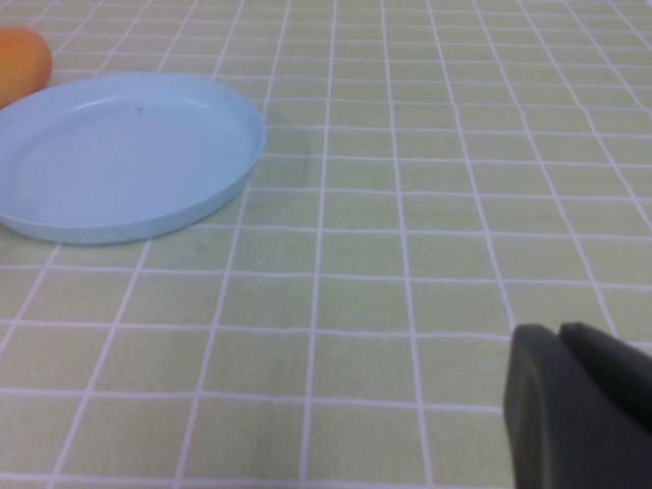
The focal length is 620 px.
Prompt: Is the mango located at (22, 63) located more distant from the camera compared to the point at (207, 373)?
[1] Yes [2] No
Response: [1] Yes

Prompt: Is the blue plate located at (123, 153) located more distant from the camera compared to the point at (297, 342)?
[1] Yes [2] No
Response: [1] Yes

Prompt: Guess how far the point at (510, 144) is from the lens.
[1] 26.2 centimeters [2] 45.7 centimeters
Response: [2] 45.7 centimeters

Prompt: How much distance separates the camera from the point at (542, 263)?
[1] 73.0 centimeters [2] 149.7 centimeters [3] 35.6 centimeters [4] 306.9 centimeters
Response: [3] 35.6 centimeters

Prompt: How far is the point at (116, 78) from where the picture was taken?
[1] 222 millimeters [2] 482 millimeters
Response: [2] 482 millimeters

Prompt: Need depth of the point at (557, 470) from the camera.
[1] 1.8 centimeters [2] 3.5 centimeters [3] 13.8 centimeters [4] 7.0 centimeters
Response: [4] 7.0 centimeters

